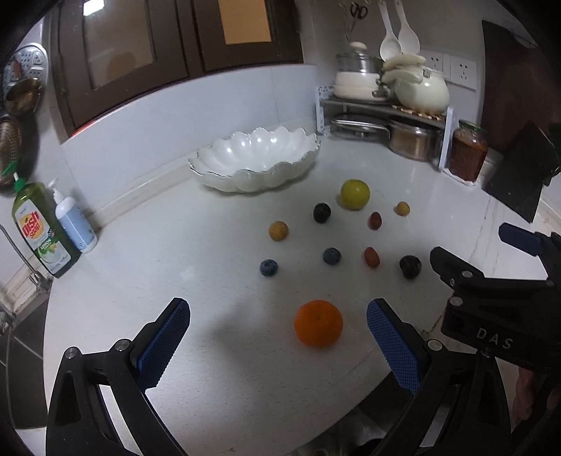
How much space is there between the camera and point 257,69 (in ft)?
1.511

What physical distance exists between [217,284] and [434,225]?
34.3 cm

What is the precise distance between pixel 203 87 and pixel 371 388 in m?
0.639

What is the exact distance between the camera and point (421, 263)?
240 millimetres

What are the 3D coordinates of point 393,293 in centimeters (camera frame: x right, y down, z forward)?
(13.3, 6.3, 21.8)

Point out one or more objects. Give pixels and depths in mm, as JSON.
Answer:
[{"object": "counter", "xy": [174, 245], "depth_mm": 328}, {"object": "orange", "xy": [318, 324], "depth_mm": 174}]

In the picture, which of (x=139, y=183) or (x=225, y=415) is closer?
(x=225, y=415)

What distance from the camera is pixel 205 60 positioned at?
420 millimetres

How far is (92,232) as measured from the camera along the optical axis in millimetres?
363

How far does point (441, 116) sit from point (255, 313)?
0.626m

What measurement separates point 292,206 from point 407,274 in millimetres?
215

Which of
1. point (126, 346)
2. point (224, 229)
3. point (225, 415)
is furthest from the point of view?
point (224, 229)

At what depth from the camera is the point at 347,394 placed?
0.149 meters

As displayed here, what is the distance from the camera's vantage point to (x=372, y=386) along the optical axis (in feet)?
0.488

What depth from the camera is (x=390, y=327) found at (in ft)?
0.268

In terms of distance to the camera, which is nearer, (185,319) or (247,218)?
(185,319)

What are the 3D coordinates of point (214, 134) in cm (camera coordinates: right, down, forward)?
(-17.1, -27.7, 50.8)

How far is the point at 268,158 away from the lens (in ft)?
1.700
